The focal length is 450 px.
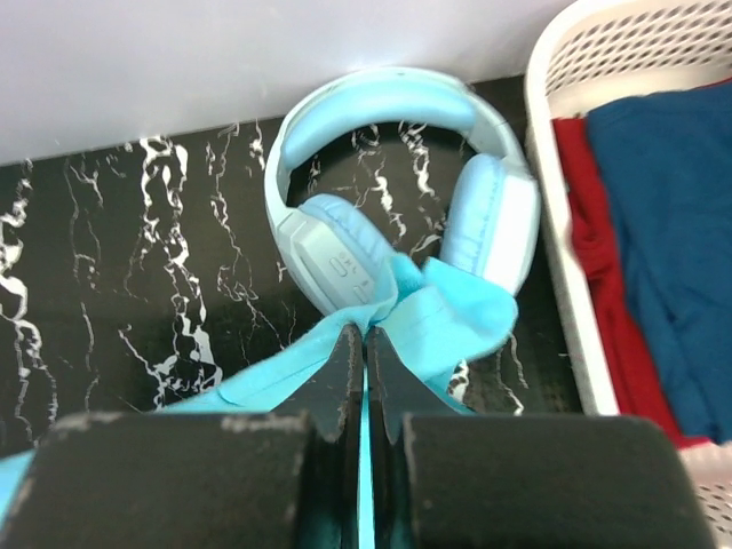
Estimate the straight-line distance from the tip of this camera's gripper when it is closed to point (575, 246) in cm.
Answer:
16.5

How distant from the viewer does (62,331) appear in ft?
1.149

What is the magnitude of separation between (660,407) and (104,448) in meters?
0.318

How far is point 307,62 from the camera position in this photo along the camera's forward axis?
31.7 cm

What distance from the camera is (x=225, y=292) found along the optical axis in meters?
0.353

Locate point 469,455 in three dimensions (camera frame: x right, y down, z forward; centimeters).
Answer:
(0.7, 1.3, 3.2)

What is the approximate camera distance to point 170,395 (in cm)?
34.1

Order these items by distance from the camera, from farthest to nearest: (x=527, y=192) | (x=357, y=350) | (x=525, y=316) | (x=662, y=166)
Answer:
(x=525, y=316)
(x=662, y=166)
(x=527, y=192)
(x=357, y=350)

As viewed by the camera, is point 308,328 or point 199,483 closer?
point 199,483

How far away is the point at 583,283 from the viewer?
0.259m

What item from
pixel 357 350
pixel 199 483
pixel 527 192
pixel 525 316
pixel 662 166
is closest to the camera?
pixel 199 483

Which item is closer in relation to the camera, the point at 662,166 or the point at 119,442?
the point at 119,442

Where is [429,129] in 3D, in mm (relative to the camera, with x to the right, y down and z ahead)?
(49, -124, 370)

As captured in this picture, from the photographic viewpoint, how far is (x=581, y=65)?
0.336 metres

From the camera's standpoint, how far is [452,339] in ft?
0.485

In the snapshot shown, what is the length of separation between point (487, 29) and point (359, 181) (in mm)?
143

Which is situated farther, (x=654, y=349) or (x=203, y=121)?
(x=203, y=121)

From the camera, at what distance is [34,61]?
0.894ft

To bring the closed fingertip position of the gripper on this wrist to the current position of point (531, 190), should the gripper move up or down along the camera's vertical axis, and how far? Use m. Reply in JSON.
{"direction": "up", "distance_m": 0.072}

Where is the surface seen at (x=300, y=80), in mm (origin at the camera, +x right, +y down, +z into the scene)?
(-53, -150, 336)

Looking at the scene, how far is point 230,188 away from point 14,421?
244 mm

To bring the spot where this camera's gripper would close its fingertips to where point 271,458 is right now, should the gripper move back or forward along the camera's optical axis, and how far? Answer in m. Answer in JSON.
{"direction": "back", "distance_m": 0.117}

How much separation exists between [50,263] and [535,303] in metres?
0.388

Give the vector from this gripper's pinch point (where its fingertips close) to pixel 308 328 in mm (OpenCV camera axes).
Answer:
(-46, 19, 197)

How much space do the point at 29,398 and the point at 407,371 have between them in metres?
0.370

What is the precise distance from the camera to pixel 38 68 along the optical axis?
0.278m

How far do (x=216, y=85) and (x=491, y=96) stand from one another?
0.219 metres
